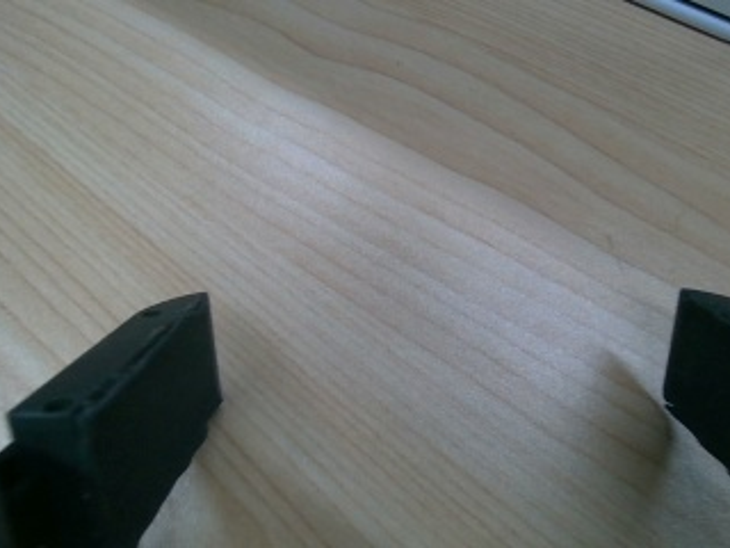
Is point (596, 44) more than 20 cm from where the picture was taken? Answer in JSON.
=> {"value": false}
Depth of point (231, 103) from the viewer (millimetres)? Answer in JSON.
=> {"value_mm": 134}
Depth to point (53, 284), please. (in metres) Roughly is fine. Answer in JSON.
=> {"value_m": 0.11}
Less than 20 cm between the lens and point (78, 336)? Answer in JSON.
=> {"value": true}
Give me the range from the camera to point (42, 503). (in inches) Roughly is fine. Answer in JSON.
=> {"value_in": 2}
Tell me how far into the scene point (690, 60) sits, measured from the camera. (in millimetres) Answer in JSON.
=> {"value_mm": 140}
